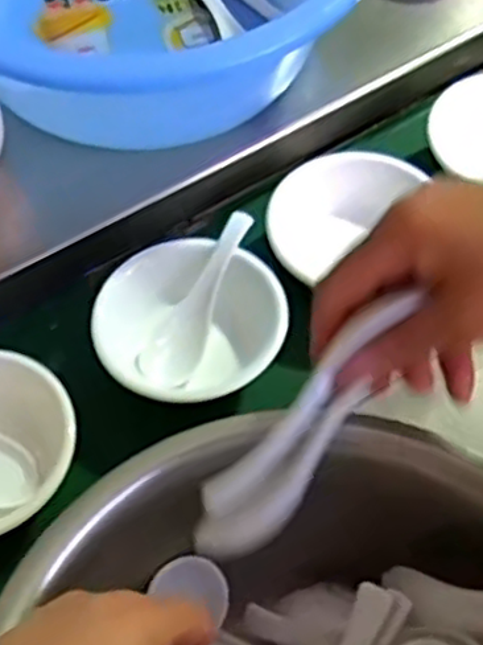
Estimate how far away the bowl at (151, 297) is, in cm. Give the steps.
Edge pixels: (90, 319), (289, 319)
Actual size across the line of sight: about 12.4 cm
Apparent size = 289 - 90 = 199 px
Focal length: about 840 px
Depth = focal length * actual size / apparent size = 840 * 12.4 / 199 = 52.3 cm
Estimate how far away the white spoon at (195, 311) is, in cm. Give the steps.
Edge pixels: (253, 217), (151, 385)
Actual size across the line of sight: about 12.2 cm
Apparent size = sqrt((253 - 151)^2 + (385 - 217)^2) = 197 px
Depth = focal length * actual size / apparent size = 840 * 12.2 / 197 = 52.0 cm
